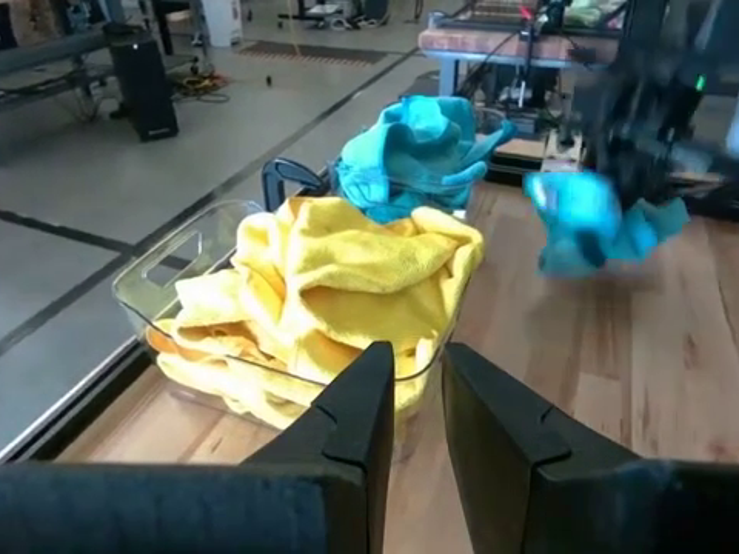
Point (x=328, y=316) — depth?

0.32 m

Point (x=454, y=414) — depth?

0.09 m

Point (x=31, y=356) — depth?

1.70 m

